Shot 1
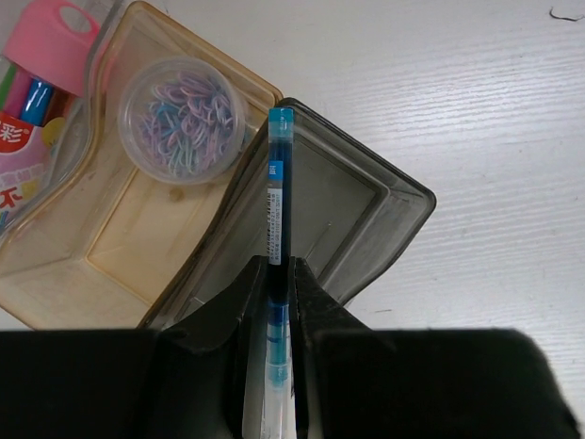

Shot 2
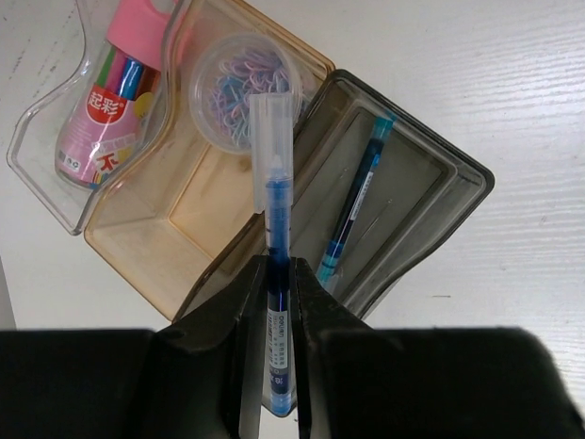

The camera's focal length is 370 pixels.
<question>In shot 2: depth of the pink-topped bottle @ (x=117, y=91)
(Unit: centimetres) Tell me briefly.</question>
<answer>Estimated at 22.4 centimeters.</answer>
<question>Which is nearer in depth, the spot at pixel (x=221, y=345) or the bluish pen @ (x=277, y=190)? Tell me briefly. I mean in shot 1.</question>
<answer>The closer one is the spot at pixel (x=221, y=345).</answer>
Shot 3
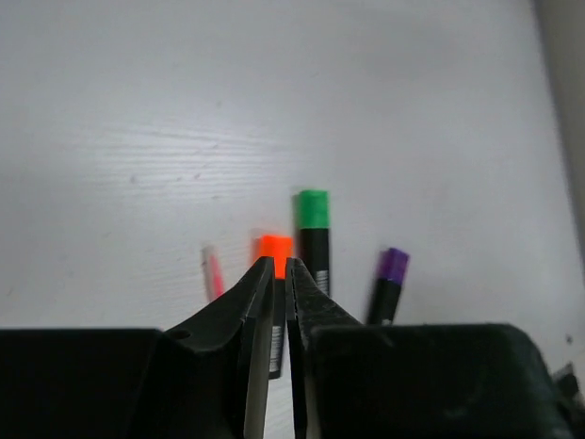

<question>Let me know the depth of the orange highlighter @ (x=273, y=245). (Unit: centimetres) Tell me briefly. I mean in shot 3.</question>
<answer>Estimated at 28.0 centimeters.</answer>
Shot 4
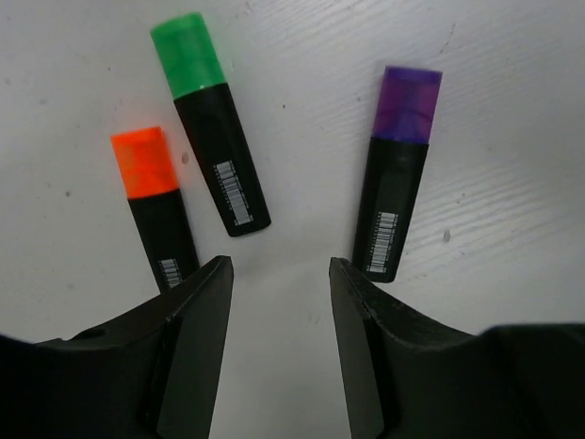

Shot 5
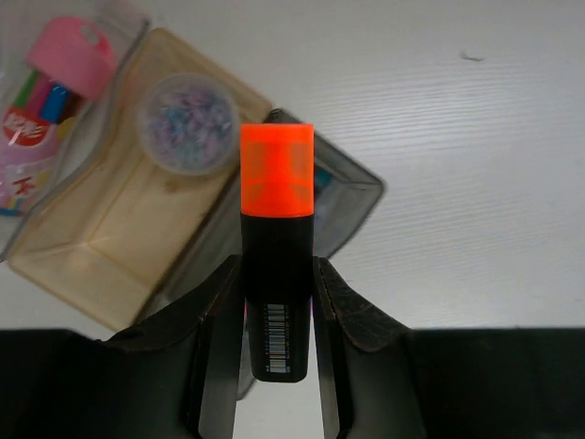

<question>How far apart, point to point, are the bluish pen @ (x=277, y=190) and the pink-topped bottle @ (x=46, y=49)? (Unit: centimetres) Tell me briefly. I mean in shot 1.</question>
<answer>It's about 15.0 centimeters.</answer>
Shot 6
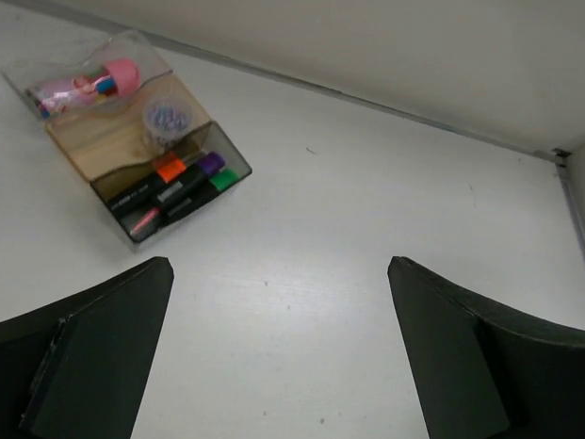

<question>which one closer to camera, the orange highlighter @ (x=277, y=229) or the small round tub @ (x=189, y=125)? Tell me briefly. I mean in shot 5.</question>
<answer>The orange highlighter is nearer the lens.</answer>
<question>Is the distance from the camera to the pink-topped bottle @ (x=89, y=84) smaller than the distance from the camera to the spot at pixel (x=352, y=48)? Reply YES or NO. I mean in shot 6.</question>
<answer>YES</answer>
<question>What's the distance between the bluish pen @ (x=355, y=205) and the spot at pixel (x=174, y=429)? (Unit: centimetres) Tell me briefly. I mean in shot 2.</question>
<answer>Close to 18.5 centimeters.</answer>
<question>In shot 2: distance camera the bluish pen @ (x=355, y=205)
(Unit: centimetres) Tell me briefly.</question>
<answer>Close to 22.0 centimeters.</answer>
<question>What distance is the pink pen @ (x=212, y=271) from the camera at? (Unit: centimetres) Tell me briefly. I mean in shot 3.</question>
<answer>Estimated at 26.6 centimeters.</answer>
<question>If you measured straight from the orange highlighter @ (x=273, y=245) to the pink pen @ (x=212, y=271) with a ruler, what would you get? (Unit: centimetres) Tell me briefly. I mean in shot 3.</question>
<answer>It's about 4.9 centimeters.</answer>
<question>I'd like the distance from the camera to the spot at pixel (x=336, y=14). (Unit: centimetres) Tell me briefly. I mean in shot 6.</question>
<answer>Estimated at 51.0 centimeters.</answer>
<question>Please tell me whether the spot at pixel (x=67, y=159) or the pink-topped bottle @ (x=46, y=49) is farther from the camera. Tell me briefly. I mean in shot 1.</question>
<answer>The spot at pixel (x=67, y=159) is further away.</answer>
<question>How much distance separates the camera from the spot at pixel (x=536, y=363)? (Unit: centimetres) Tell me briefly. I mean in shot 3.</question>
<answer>3.2 centimeters, roughly.</answer>
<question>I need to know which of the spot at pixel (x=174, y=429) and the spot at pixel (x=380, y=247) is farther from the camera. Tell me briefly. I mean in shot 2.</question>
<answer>The farther one is the spot at pixel (x=380, y=247).</answer>
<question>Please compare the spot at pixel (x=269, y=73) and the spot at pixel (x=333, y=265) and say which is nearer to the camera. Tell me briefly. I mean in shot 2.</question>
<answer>I'd say the spot at pixel (x=269, y=73).</answer>
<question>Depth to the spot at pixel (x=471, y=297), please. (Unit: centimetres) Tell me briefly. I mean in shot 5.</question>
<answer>28.7 centimeters from the camera.</answer>
